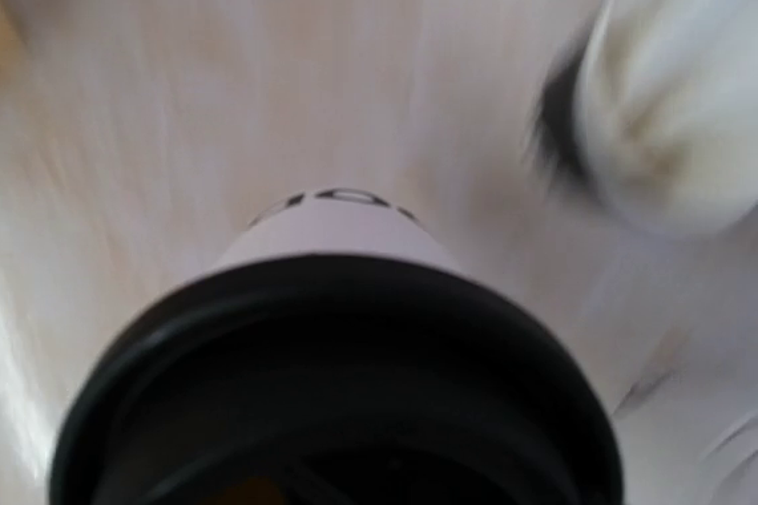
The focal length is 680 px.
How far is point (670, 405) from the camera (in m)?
0.332
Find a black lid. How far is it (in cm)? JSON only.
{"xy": [342, 380], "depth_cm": 7.6}
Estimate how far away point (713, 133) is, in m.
0.226
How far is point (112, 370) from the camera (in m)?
0.085
